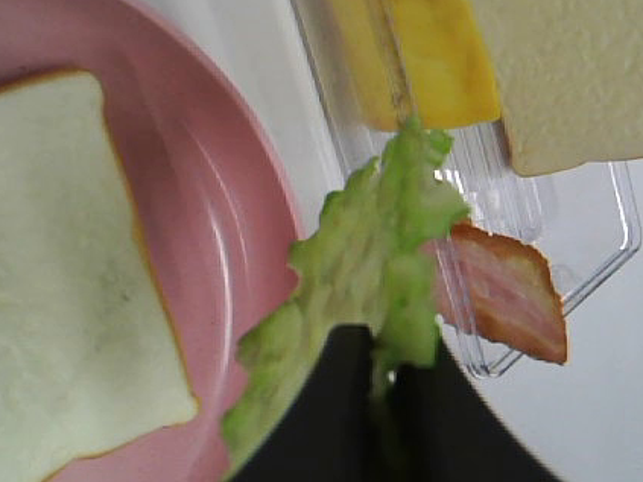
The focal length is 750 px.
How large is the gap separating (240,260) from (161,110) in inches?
2.16

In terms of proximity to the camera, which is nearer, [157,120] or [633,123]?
[157,120]

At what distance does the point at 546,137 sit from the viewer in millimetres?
341

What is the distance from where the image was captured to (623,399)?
44.9 centimetres

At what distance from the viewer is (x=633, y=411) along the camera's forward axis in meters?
0.456

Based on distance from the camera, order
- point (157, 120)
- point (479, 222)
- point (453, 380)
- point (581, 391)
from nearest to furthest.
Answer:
point (453, 380)
point (157, 120)
point (479, 222)
point (581, 391)

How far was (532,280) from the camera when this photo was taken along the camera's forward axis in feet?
0.779

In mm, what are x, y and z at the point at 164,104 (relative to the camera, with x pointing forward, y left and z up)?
(230, 47, 42)

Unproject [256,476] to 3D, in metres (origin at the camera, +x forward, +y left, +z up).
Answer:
(0.079, 0.006, -0.024)

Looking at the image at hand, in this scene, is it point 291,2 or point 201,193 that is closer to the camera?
point 201,193

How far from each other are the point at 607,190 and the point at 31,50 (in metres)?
0.267

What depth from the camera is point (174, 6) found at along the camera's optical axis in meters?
0.252

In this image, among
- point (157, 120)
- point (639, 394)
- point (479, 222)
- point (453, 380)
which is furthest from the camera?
point (639, 394)

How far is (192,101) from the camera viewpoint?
22.9 centimetres

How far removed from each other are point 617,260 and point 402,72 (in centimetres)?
16.4

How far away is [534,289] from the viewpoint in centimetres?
23.8

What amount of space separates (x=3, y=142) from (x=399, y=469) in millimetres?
140

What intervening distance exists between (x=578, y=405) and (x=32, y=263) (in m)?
0.318

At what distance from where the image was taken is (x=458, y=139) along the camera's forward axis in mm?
342

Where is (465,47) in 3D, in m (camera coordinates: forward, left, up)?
(0.227, -0.045, 0.060)

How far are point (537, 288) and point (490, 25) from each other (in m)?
0.151

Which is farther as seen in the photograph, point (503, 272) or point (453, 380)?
point (503, 272)

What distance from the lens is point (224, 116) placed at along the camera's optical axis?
23.1 centimetres
